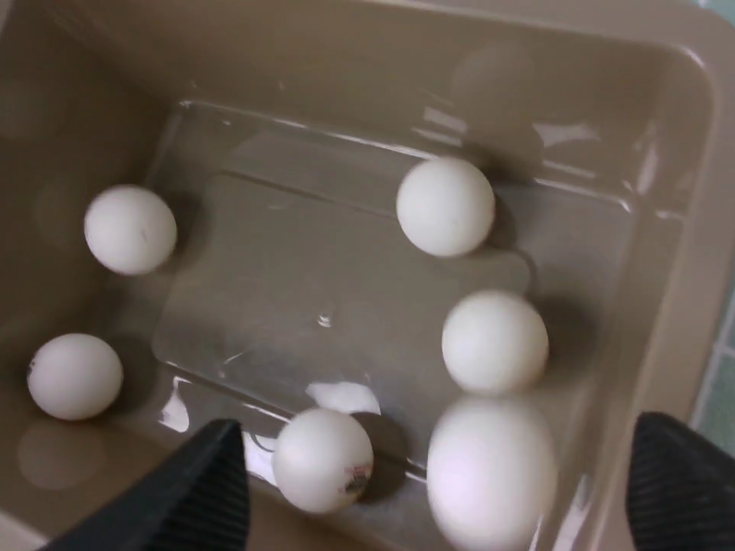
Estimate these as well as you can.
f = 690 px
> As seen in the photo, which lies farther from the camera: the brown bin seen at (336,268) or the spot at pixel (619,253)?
Out of the brown bin seen at (336,268) and the spot at pixel (619,253), the one further from the camera is the brown bin seen at (336,268).
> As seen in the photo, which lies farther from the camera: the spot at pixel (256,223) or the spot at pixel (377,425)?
Out of the spot at pixel (256,223) and the spot at pixel (377,425), the one further from the camera is the spot at pixel (256,223).
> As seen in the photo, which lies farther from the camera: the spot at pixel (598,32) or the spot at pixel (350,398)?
Out of the spot at pixel (598,32) and the spot at pixel (350,398), the one further from the camera is the spot at pixel (350,398).
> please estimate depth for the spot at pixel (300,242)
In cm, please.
From the viewpoint of this photo, the spot at pixel (300,242) is 33.7 cm away.
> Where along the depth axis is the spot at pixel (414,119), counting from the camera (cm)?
The depth of the spot at pixel (414,119) is 30.3 cm.
